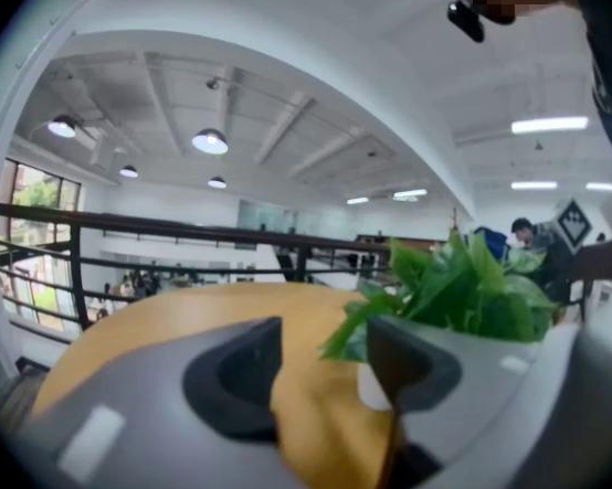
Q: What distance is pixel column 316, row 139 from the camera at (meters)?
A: 4.042
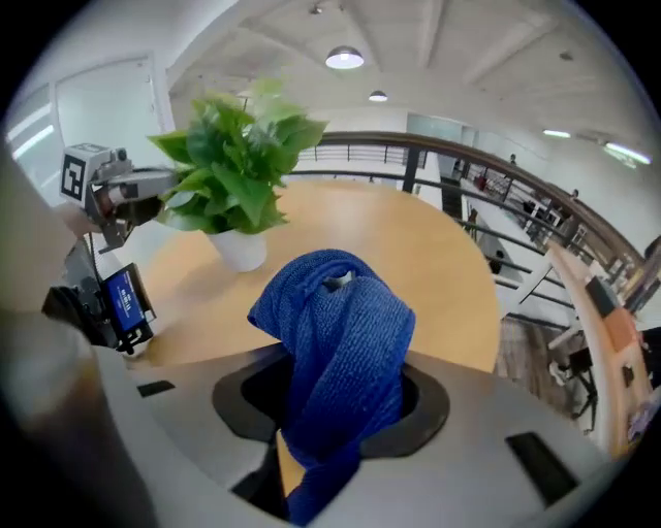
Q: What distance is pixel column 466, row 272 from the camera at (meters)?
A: 0.282
